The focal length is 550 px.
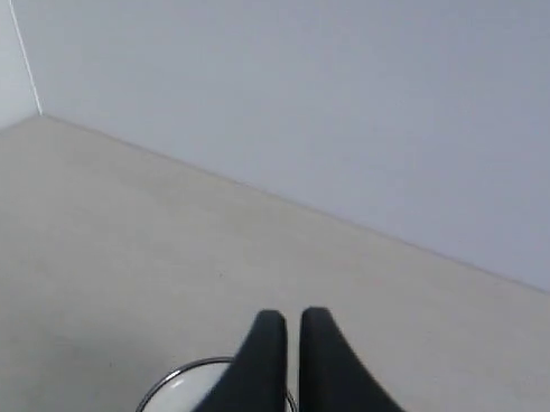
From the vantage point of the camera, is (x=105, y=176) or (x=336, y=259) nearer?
(x=336, y=259)

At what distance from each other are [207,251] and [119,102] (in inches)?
14.07

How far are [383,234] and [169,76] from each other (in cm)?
41.2

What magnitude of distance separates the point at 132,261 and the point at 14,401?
23.8 cm

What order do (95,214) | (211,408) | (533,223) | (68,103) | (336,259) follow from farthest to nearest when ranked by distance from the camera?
(68,103)
(95,214)
(336,259)
(533,223)
(211,408)

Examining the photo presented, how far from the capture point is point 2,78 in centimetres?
104.8

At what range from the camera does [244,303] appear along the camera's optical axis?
0.705 m

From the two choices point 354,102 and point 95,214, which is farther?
point 95,214

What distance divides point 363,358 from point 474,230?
0.233 m

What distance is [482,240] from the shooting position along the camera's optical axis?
72.1cm

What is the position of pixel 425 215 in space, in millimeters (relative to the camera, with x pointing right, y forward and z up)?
(205, 748, -13)

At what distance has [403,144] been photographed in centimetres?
70.7

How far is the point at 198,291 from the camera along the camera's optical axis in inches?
28.53

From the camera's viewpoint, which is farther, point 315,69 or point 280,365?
point 315,69

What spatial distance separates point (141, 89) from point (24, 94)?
31.5 centimetres

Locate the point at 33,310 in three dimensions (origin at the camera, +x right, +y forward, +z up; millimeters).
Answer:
(-296, 695, -128)

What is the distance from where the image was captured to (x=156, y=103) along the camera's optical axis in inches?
36.55

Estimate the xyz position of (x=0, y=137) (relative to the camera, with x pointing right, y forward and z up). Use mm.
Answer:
(-526, 1089, 133)

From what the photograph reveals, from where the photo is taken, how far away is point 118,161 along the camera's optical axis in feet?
3.313

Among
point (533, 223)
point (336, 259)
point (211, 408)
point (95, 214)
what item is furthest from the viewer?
point (95, 214)

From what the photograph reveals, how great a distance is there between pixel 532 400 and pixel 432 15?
42.6cm

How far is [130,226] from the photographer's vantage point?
84.3 centimetres

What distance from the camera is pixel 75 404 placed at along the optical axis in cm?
58.1
